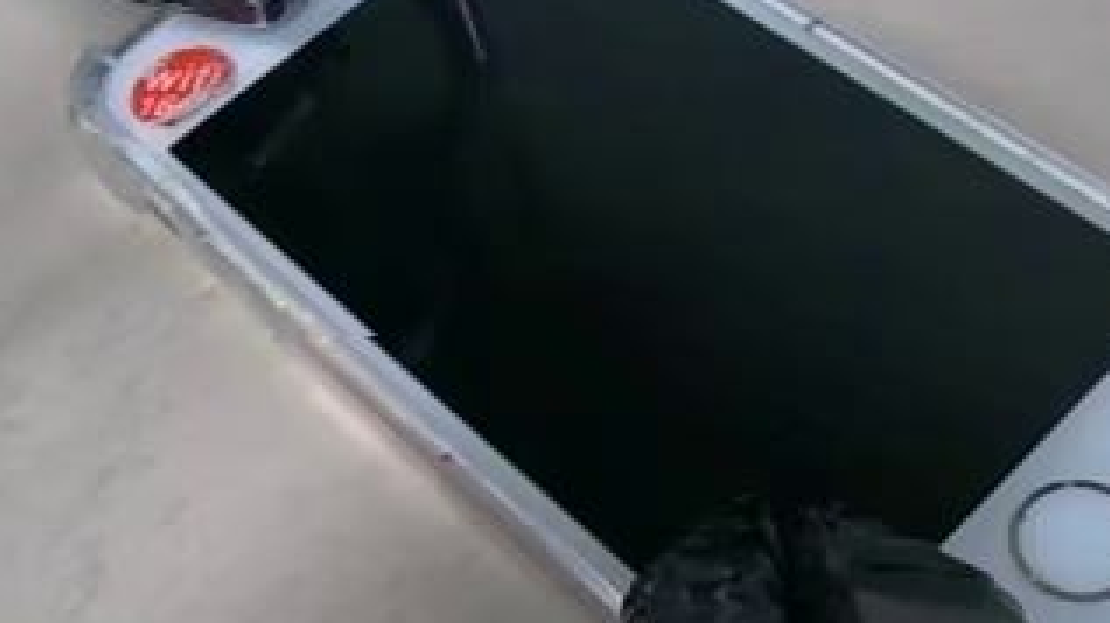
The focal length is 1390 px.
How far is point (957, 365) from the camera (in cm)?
11.2
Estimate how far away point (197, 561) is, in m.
0.120
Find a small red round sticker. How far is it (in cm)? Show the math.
Position in the image: (194, 75)
Opposite edges: (135, 117), (223, 54)
Size in the image = √((223 − 135)² + (117 − 54)²) = 108 px
Actual size ≈ 1.1 cm
Distance = focal length × actual size / size in the image = 1390 × 1.1 / 108 = 14.2 cm
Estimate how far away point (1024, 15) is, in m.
0.132
